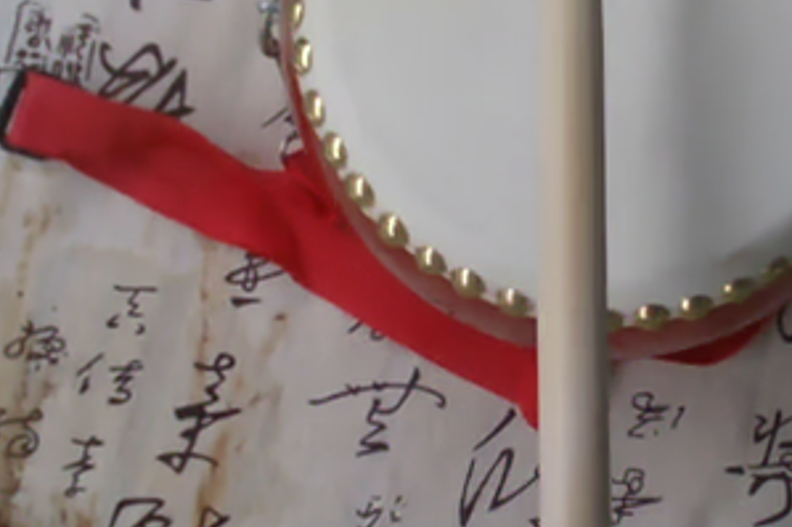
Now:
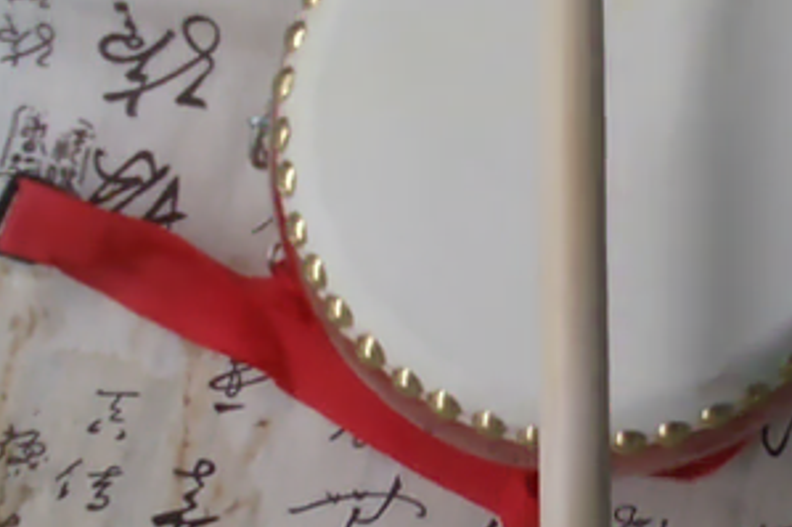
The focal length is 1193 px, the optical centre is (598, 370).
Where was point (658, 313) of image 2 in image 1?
[681, 187]
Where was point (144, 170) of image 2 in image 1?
[151, 64]
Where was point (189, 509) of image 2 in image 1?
[211, 402]
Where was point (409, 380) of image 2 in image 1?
[432, 258]
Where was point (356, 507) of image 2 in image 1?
[376, 397]
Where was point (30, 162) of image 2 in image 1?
[36, 58]
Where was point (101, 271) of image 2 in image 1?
[113, 165]
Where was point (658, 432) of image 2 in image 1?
[681, 307]
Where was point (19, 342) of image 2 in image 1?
[34, 239]
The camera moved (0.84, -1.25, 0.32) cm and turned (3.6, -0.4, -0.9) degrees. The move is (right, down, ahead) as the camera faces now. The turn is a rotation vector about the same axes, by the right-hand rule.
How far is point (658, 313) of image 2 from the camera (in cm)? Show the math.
Match in image 1: (681, 187)
Lens distortion: small
Corrected for the turn = (681, 187) rotated by (-3.6, 0.4, 0.9) degrees = (691, 264)
Shift in y = 264 - 313 = -49 px
Pixels from centre = 264 - 370 = -106 px
Depth = (focal length · move down - pixels from centre · move ahead) / shift = (1193 · (-1.25) - (-106) · 0.32) / (-49) = (-1491.25 - (-33.92)) / (-49) = -1457.33 / (-49) = 29.7 cm
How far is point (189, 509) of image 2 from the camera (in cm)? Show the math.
Match in image 1: (211, 402)
Lens distortion: small
Corrected for the turn = (211, 402) rotated by (-3.6, 0.4, 0.9) degrees = (218, 471)
Shift in y = 471 - 509 = -38 px
Pixels from centre = 471 - 370 = 101 px
Depth = (focal length · move down - pixels from centre · move ahead) / shift = (1193 · (-1.25) - 101 · 0.32) / (-38) = (-1491.25 - 32.32) / (-38) = -1523.57 / (-38) = 40.1 cm
